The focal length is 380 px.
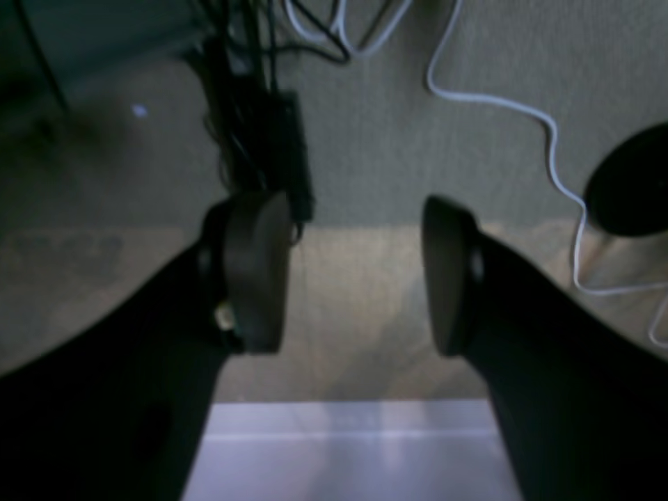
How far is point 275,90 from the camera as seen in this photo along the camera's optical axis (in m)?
0.54

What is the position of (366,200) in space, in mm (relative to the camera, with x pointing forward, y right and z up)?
(671, 59, 88)

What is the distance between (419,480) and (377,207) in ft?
2.62

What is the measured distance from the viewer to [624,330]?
2.833 feet

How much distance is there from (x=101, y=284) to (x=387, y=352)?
652 mm

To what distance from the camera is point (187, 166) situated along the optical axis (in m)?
0.66

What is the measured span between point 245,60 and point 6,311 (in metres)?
0.81

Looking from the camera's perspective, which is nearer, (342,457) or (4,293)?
(4,293)

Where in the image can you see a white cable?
(552, 160)

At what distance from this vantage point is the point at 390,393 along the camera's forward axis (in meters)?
1.04

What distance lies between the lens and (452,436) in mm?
1071

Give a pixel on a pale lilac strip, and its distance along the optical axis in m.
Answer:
(353, 453), 1.061 m

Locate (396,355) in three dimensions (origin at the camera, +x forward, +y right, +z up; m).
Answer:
(0.938, 0.158, -0.263)

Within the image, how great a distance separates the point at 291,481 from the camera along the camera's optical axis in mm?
1028

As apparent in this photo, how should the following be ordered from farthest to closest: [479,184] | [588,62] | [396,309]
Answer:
[396,309] > [479,184] > [588,62]

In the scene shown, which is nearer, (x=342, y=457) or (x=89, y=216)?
(x=89, y=216)

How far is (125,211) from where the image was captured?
715 millimetres

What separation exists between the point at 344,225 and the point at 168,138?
0.32 m

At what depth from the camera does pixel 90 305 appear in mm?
860
